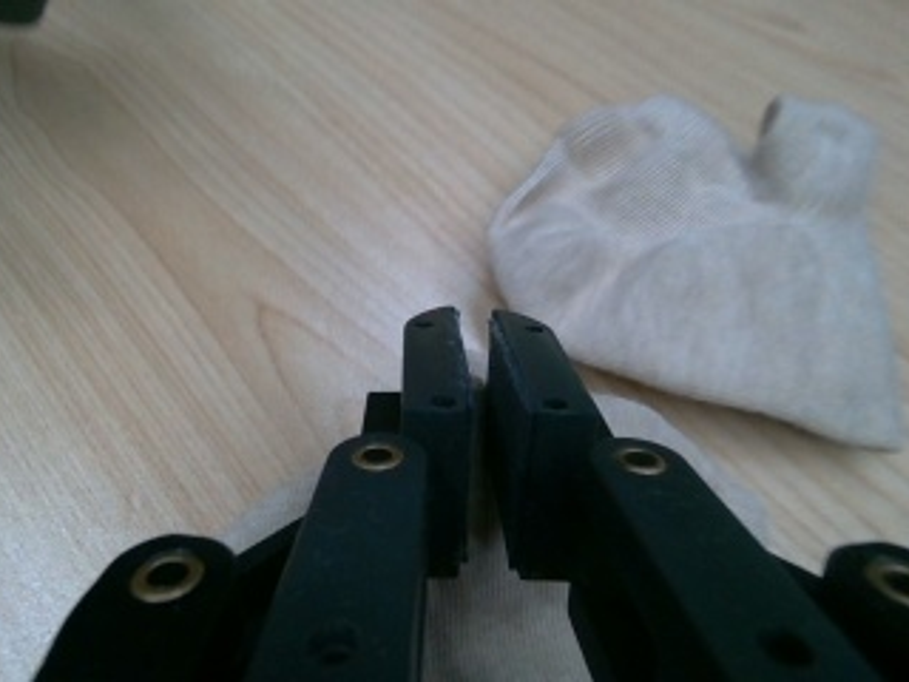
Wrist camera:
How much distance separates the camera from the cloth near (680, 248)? Close to 137 mm.
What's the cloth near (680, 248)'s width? That'd be about 88 mm.
